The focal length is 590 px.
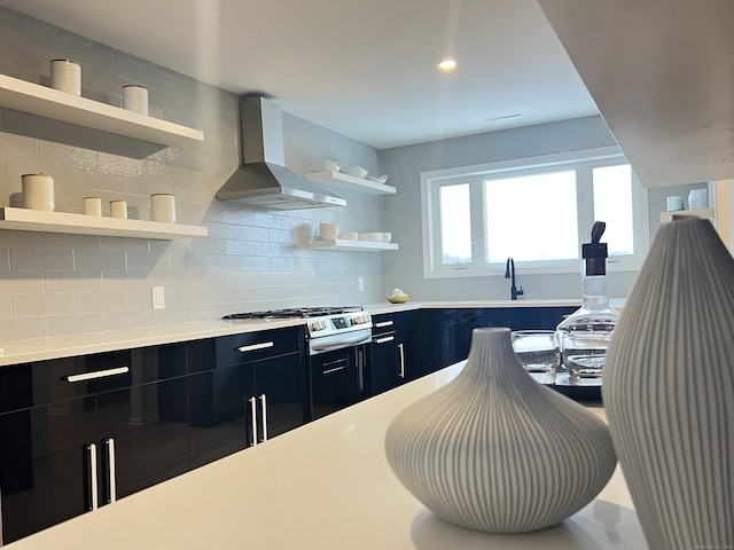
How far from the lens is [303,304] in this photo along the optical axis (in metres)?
4.49

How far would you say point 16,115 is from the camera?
2.59 metres

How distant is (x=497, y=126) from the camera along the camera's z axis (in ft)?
16.6

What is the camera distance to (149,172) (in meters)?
3.26

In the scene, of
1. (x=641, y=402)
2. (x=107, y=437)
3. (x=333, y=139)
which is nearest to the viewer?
(x=641, y=402)

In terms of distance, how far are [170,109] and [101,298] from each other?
47.3 inches

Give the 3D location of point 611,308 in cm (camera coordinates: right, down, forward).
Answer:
(51, 7, 123)

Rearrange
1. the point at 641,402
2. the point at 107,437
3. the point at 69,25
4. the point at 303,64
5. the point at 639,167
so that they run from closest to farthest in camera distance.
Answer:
the point at 641,402 < the point at 639,167 < the point at 107,437 < the point at 69,25 < the point at 303,64

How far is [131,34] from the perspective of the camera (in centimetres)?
295

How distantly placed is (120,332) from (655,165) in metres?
2.37

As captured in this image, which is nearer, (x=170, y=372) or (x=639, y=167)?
(x=639, y=167)

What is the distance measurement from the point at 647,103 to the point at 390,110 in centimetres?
365

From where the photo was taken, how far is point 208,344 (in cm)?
277

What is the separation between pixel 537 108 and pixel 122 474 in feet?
12.4

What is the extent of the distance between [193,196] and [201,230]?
45 centimetres

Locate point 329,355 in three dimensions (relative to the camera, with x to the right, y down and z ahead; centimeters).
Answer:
(-23, 50, 367)

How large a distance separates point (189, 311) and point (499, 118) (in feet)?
9.49

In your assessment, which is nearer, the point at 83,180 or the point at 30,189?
the point at 30,189

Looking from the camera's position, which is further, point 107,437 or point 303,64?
point 303,64

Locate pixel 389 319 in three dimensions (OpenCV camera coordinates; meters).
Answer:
(0.17, 0.33, 4.44)

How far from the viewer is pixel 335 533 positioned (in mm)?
616

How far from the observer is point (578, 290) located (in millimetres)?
4953

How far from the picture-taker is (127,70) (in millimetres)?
3166
